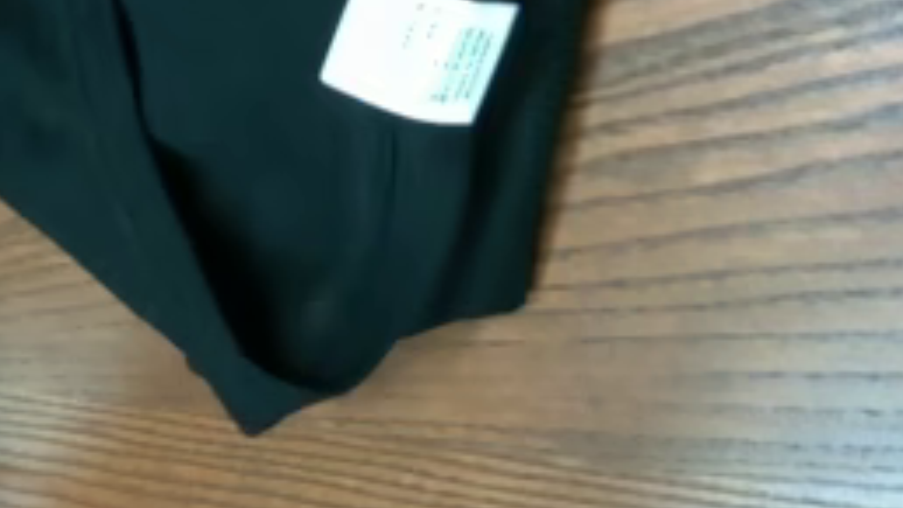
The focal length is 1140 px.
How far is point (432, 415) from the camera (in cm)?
31.8
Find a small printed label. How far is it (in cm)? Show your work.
Location: (421, 36)
Opposite edges: (341, 21), (491, 71)
Size in the image = sqrt((491 - 341)^2 + (71 - 21)^2) = 158 px
True size: about 3.5 cm
Distance from the camera = focal length * true size / size in the image = 1140 * 3.5 / 158 = 25.3 cm
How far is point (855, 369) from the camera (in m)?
0.24
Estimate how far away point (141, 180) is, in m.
0.32
